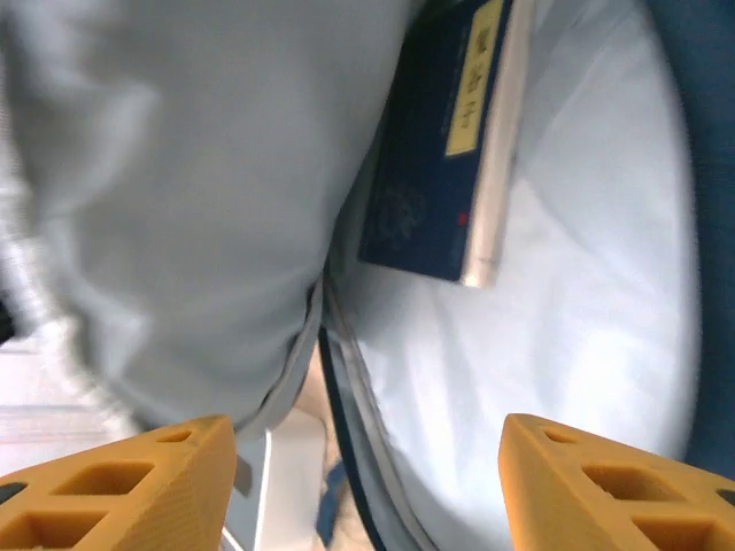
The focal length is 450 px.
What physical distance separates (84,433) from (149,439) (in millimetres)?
668

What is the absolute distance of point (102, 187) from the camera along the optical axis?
0.537 ft

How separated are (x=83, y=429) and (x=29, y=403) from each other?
77 mm

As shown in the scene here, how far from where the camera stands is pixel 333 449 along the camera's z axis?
1.365ft

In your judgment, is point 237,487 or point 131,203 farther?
point 237,487

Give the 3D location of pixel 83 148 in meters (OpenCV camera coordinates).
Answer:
(-0.099, -0.044, 0.158)

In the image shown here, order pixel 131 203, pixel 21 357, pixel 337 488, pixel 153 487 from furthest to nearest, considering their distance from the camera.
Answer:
pixel 21 357
pixel 337 488
pixel 131 203
pixel 153 487

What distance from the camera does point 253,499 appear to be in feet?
1.34

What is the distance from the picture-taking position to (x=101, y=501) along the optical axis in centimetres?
6.1

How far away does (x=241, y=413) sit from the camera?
0.727ft

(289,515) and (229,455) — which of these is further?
(289,515)

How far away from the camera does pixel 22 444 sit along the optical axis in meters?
0.58

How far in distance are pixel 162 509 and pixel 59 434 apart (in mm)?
682

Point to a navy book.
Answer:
[441,149]

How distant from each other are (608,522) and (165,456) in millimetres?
65

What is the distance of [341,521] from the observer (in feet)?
1.28

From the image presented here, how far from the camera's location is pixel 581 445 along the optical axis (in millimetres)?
76

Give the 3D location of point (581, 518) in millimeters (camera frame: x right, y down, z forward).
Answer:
(29, 33, 61)
